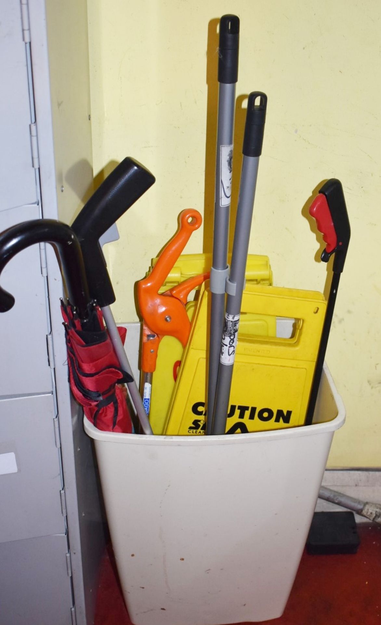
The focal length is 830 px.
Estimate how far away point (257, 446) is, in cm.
124.5
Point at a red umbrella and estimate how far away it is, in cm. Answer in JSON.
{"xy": [96, 371], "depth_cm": 117.8}
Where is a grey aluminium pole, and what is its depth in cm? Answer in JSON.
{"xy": [222, 190], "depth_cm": 109.9}
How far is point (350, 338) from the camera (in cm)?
154.8
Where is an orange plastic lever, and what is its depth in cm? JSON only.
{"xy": [168, 301], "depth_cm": 131.7}
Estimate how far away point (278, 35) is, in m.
1.299
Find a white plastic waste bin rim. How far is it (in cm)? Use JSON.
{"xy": [225, 437], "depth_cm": 122.3}
